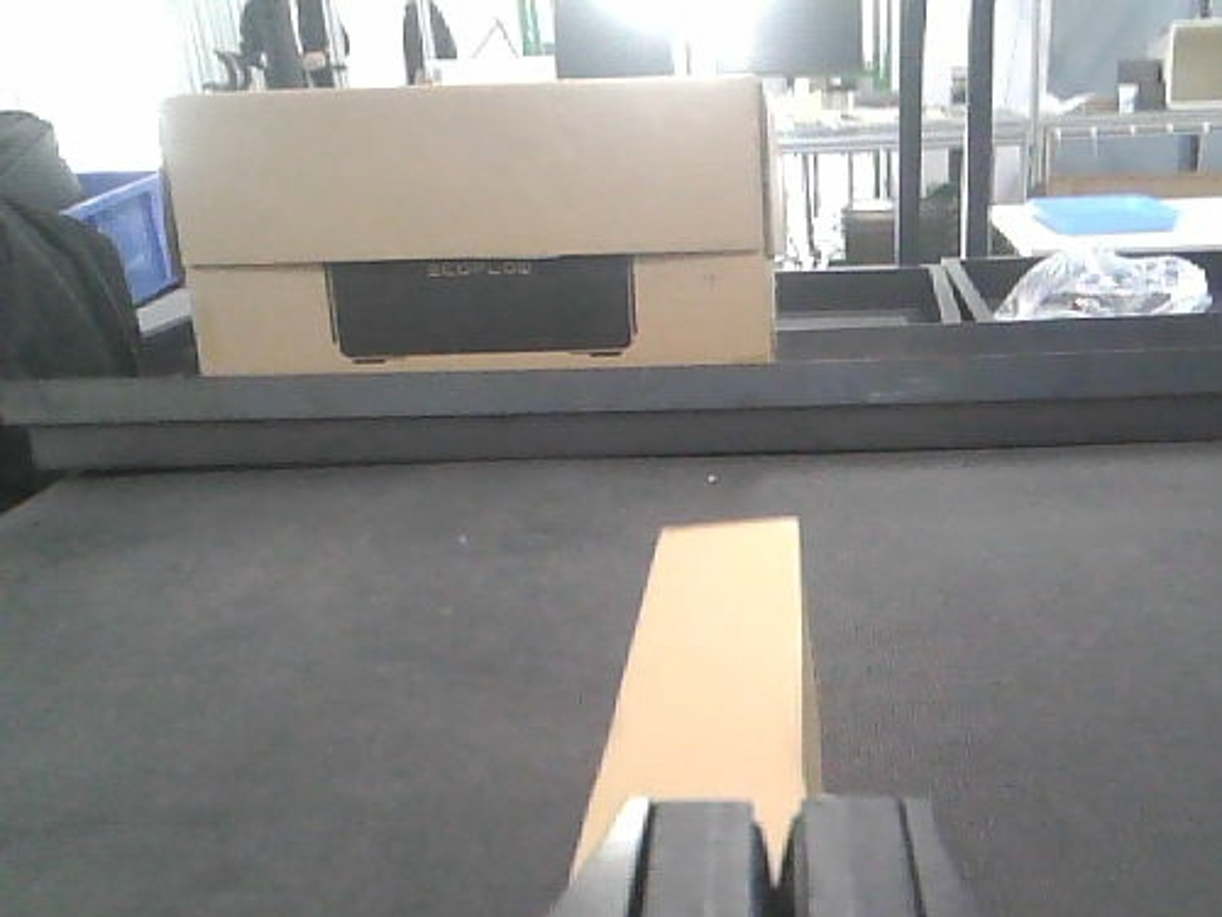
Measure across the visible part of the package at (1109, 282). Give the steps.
Physical size ~ 26.4 cm
Edge pixels: (1014, 286), (1207, 279)
Size in pixels = sqrt((1207 - 1014)**2 + (286 - 279)**2) = 193 px
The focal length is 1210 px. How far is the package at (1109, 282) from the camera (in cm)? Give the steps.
Distance = focal length * physical size / size in pixels = 1210 * 26.4 / 193 = 165.5 cm
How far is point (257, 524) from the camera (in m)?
0.915
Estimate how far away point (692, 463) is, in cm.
100.4
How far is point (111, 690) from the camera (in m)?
0.681
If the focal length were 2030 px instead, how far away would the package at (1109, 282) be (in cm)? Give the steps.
Distance = focal length * physical size / size in pixels = 2030 * 26.4 / 193 = 277.7 cm
